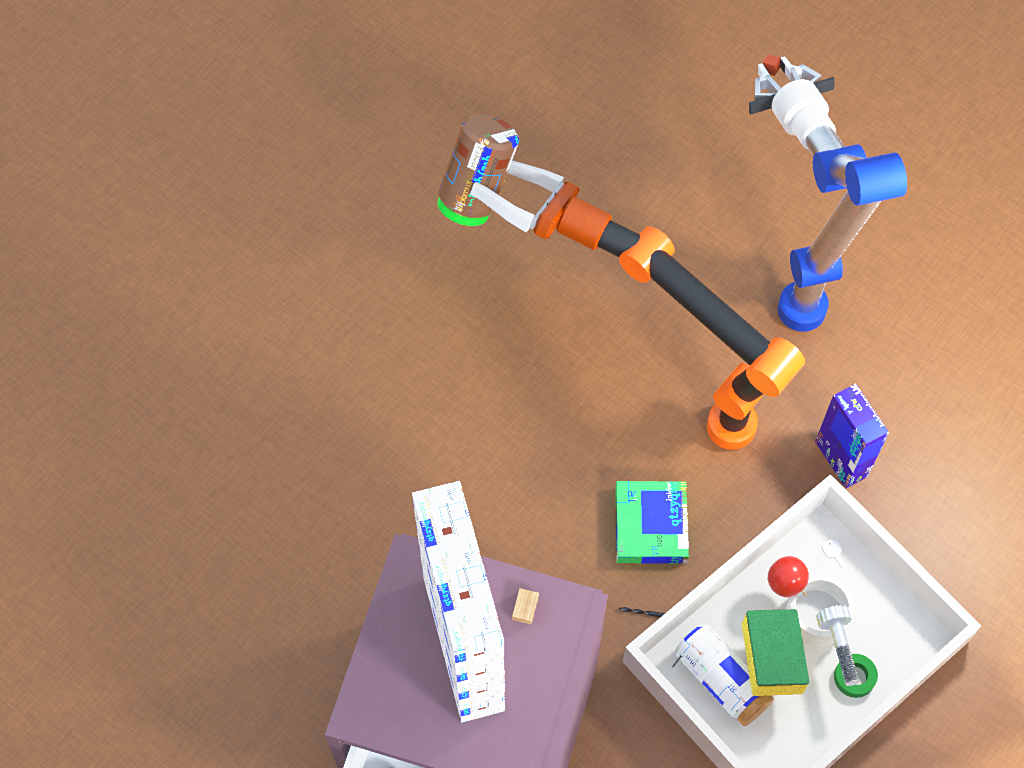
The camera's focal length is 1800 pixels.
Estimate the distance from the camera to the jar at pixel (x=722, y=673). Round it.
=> The camera is 250 cm from the jar at pixel (x=722, y=673).
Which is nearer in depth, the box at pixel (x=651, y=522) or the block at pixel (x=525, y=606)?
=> The block.
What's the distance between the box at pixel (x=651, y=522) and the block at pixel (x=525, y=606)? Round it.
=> Somewhere around 43 cm.
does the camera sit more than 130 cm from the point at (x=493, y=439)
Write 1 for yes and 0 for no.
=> 1
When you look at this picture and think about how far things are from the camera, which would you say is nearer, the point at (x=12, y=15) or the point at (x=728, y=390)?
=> The point at (x=728, y=390).
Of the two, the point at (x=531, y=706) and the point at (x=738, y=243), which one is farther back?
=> The point at (x=738, y=243).
